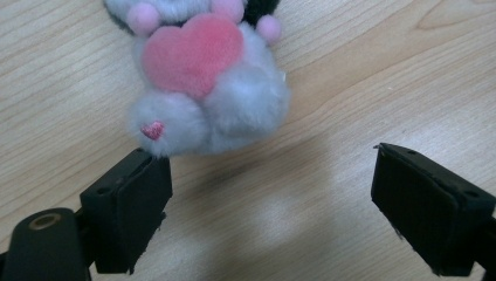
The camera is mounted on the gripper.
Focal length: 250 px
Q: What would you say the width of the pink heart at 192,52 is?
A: Approx. 28mm
